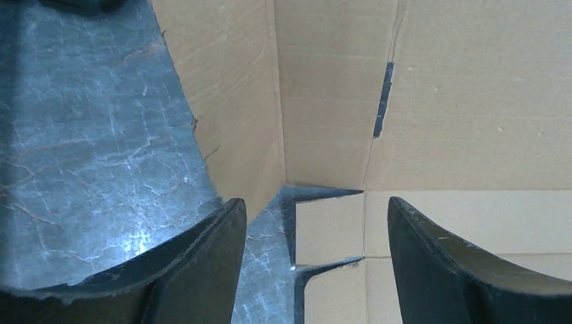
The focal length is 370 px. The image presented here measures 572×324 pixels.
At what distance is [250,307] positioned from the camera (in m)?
0.28

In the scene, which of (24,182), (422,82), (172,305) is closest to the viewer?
(172,305)

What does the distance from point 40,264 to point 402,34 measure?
26.8 cm

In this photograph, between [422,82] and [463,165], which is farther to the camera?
[463,165]

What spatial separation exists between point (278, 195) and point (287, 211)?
15 millimetres

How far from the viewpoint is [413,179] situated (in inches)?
10.74

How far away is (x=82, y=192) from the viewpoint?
10.47 inches

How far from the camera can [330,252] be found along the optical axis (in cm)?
29.7

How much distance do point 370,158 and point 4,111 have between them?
0.25 m

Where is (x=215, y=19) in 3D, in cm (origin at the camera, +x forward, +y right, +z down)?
(14.8, -2.8, -5.7)

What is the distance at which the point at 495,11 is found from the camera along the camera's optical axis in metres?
0.17

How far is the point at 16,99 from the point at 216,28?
0.19m

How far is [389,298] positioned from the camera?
11.91 inches

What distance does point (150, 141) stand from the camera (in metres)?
0.28

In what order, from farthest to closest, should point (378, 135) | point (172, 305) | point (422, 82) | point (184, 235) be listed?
point (378, 135) → point (422, 82) → point (184, 235) → point (172, 305)

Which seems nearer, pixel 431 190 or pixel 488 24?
pixel 488 24

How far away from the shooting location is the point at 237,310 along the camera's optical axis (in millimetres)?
277

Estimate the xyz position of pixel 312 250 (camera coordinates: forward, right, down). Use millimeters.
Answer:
(293, 22, 71)

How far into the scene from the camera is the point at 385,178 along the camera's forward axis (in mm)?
274

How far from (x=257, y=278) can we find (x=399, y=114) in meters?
0.16

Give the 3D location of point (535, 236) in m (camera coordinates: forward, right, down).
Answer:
(0.287, 0.208, 0.063)

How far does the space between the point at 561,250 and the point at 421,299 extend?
0.28 m

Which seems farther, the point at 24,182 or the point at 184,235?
the point at 24,182
